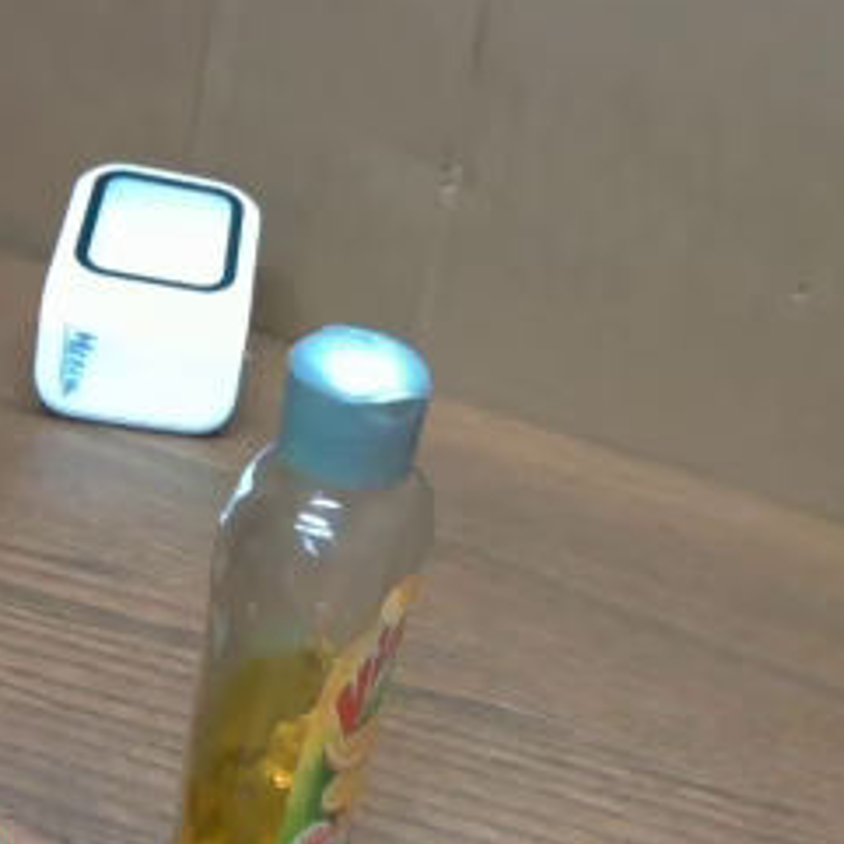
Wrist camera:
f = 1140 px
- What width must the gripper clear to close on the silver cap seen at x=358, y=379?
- roughly 2.8 centimetres
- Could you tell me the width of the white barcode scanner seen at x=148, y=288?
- roughly 8.6 centimetres
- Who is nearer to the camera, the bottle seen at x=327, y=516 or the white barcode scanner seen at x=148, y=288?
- the bottle
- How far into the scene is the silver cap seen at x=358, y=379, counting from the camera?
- roughly 23.4 centimetres
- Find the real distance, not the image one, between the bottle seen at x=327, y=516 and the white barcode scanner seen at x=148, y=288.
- roughly 30.9 centimetres
